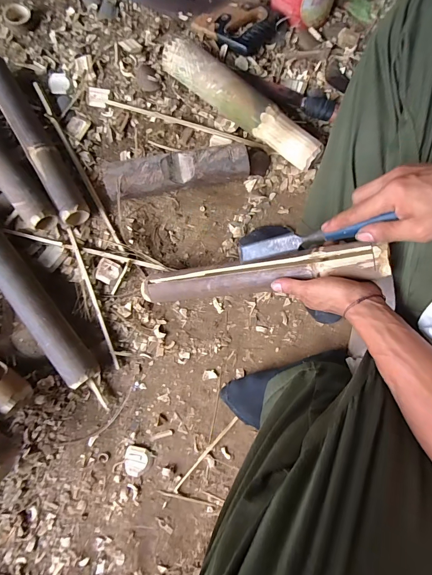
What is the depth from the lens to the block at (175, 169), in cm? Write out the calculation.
Edge pixels: (102, 183), (249, 157)
True span across the view ≈ 29.1 cm
Span in the image = sqrt((249 - 102)^2 + (183 - 157)^2) = 149 px
Focal length ≈ 320 px
Distance from the camera = focal length * true span / span in the image = 320 * 29.1 / 149 = 62.5 cm
